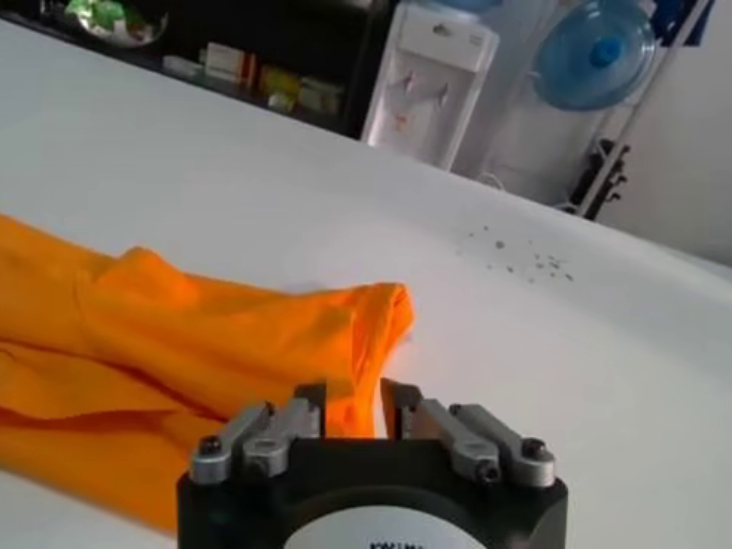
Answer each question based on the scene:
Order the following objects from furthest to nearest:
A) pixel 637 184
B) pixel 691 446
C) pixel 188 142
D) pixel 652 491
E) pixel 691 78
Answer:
pixel 637 184, pixel 691 78, pixel 188 142, pixel 691 446, pixel 652 491

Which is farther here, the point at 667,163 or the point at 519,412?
the point at 667,163

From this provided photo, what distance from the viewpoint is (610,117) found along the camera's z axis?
5.624ft

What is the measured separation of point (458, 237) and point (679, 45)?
47.61 inches

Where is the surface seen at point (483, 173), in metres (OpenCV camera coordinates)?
(0.446, -0.384, 1.901)

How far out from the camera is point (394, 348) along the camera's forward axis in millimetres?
322

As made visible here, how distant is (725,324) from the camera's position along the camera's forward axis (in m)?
0.484

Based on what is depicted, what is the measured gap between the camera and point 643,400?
1.161 feet

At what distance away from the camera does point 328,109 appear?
1786mm

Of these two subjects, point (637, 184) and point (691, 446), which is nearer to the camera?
point (691, 446)

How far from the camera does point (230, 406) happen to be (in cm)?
25.5

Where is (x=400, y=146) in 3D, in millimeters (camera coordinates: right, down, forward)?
(108, -410, 1587)

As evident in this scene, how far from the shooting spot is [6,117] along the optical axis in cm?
43.3

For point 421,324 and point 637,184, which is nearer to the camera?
point 421,324

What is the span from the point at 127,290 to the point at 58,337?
48mm

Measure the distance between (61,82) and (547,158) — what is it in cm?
167.8

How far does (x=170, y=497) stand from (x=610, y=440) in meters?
0.258

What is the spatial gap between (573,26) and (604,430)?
135.0 centimetres

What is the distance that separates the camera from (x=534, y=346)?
36.9 centimetres

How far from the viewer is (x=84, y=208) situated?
1.157 feet

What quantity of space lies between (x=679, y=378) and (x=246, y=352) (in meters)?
0.330

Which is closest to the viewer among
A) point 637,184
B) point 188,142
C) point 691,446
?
point 691,446

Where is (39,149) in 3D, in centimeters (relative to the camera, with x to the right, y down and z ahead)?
(-28.3, -10.8, 40.2)
